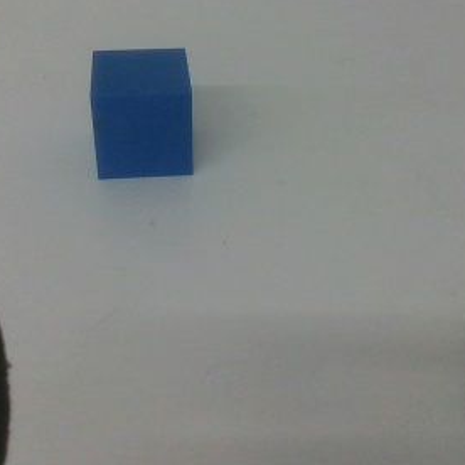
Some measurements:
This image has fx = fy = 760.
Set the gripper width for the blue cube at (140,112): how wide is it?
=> That'd be about 4.9cm.
